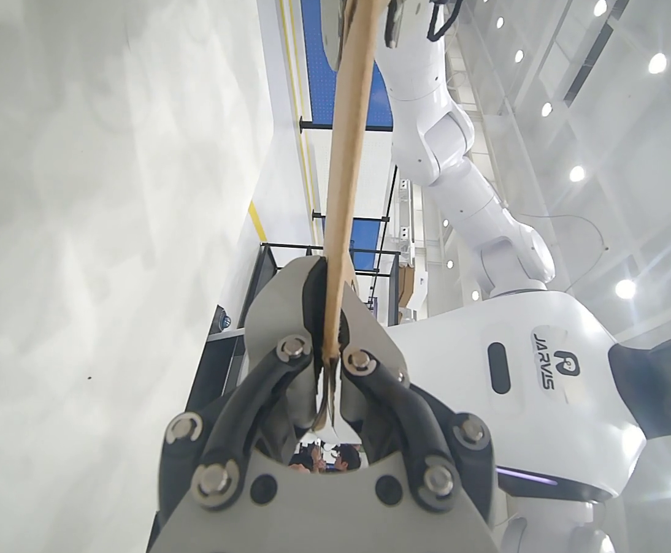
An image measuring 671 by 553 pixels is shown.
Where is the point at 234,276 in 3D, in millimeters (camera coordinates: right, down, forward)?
(-644, -2, 1861)

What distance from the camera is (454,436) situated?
0.07 metres

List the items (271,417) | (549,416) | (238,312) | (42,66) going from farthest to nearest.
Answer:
(238,312) > (549,416) > (42,66) > (271,417)

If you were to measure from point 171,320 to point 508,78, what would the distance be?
6674 mm

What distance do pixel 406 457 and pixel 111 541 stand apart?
323mm

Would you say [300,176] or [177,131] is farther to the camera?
[300,176]

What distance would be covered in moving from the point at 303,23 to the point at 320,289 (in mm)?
3307

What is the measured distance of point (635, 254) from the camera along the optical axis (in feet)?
10.66

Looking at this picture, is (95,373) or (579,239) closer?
(95,373)

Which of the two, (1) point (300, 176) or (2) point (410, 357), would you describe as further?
(1) point (300, 176)

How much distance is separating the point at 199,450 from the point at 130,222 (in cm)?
23.6

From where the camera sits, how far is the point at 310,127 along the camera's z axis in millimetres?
3171

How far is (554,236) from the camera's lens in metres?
4.30

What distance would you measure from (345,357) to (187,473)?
0.160 ft

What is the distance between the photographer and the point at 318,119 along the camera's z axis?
10.287ft

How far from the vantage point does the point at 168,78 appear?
268mm

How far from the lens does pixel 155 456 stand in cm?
28.7

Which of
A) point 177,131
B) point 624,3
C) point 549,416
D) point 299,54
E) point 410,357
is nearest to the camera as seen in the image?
point 177,131

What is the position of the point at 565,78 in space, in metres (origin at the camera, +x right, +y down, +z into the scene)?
(3.237, -2.790, 3.958)

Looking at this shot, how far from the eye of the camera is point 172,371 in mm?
313

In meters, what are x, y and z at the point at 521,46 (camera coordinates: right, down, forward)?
(3.061, -3.798, 4.667)

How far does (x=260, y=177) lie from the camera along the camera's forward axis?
2205 millimetres

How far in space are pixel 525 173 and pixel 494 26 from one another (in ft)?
9.80
